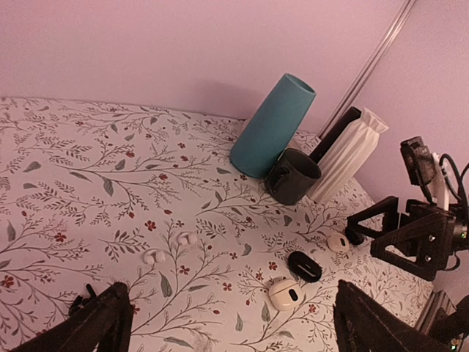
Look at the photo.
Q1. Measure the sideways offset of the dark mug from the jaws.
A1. Right by 11.6 centimetres

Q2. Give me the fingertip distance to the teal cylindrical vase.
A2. 39.2 centimetres

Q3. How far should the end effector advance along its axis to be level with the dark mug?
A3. 34.6 centimetres

